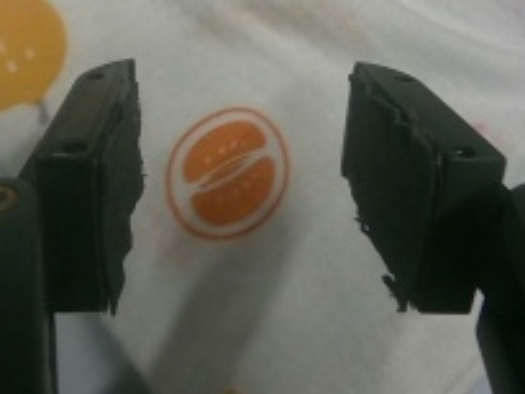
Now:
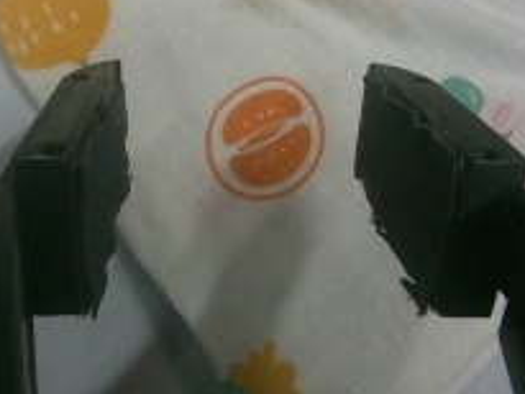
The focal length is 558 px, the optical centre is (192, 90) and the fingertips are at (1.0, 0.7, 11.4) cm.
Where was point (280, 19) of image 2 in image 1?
[243, 46]
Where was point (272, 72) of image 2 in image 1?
[235, 103]
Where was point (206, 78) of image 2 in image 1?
[166, 111]
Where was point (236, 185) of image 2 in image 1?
[197, 225]
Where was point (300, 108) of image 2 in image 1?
[264, 140]
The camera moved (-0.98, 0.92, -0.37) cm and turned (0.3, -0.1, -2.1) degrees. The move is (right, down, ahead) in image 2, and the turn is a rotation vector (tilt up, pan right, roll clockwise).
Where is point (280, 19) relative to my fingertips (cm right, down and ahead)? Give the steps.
In image 1: (243, 46)
Lens distortion: small
With the camera's turn undone = (243, 46) rotated by (-0.3, 0.1, 2.1) degrees = (245, 51)
Disparity in x = 245 - 280 = -35 px
Pixels from centre = 245 - 192 = 53 px
Depth = (focal length * move right - pixels from centre * move ahead) / disparity = (558 * (-0.98) - 53 * (-0.37)) / (-35) = (-546.84 - (-19.61)) / (-35) = -527.23 / (-35) = 15.1 cm
Right of the camera = (x - centre x) * depth / focal length = (280 - 192) * 15.1 / 558 = 2.4 cm
Down from the camera = (y - centre y) * depth / focal length = (19 - 90) * 15.1 / 558 = -1.9 cm
Offset = (right, down, depth) - fingertips = (2.4, -1.9, 15.1) - (1.0, 0.7, 11.4) = (1.4, -2.6, 3.7) cm
Would the fingertips close on that exact spot? no
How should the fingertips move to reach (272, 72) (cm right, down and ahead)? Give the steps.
In image 1: (235, 103)
Lens distortion: small
With the camera's turn undone = (235, 103) rotated by (-0.3, 0.1, 2.1) degrees = (235, 108)
Disparity in x = 235 - 272 = -37 px
Pixels from centre = 235 - 192 = 43 px
Depth = (focal length * move right - pixels from centre * move ahead) / disparity = (558 * (-0.98) - 43 * (-0.37)) / (-37) = (-546.84 - (-15.91)) / (-37) = -530.93 / (-37) = 14.3 cm
Right of the camera = (x - centre x) * depth / focal length = (272 - 192) * 14.3 / 558 = 2.1 cm
Down from the camera = (y - centre y) * depth / focal length = (72 - 90) * 14.3 / 558 = -0.5 cm
Offset = (right, down, depth) - fingertips = (2.1, -0.5, 14.3) - (1.0, 0.7, 11.4) = (1.1, -1.2, 2.9) cm
Would the fingertips close on that exact spot? no
